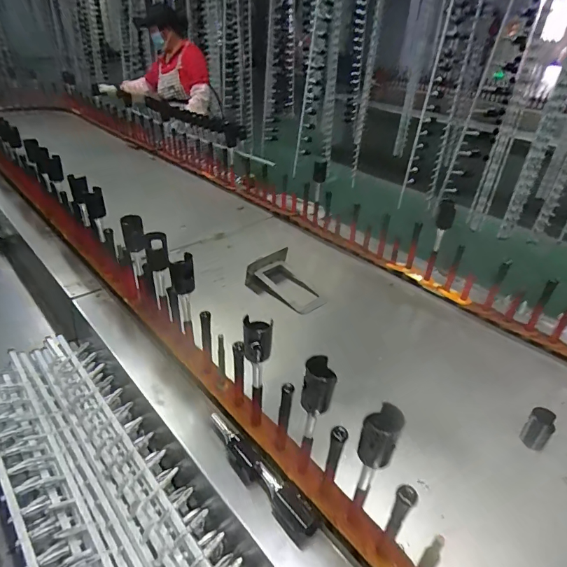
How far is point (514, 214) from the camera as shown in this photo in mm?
2107

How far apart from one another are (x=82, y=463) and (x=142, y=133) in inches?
82.95

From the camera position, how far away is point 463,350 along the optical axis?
0.94 metres

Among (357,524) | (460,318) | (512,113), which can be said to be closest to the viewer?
(357,524)

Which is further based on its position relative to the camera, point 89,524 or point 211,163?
point 211,163

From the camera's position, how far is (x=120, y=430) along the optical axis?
0.77m

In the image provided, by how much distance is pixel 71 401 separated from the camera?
2.690ft

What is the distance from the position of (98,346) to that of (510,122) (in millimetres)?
2069

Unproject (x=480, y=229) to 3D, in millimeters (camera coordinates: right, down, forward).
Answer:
(1109, -305, 2244)

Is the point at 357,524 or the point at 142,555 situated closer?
the point at 357,524

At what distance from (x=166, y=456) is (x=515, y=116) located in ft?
6.86

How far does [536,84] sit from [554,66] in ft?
0.32

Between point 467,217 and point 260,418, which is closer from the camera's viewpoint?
point 260,418

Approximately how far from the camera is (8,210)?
4.449ft

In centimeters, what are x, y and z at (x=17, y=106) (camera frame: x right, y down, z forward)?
(-143.6, -95.6, 215.6)

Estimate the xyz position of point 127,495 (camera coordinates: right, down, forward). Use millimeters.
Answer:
(-264, 359, 674)

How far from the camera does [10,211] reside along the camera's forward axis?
4.447 feet

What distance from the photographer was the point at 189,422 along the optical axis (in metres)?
0.73

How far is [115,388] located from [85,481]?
0.20 metres

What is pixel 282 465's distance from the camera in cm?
61.9

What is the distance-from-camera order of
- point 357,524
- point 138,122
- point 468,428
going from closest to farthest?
point 357,524, point 468,428, point 138,122

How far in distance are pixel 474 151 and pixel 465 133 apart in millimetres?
141

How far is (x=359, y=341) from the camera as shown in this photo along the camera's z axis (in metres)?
0.94
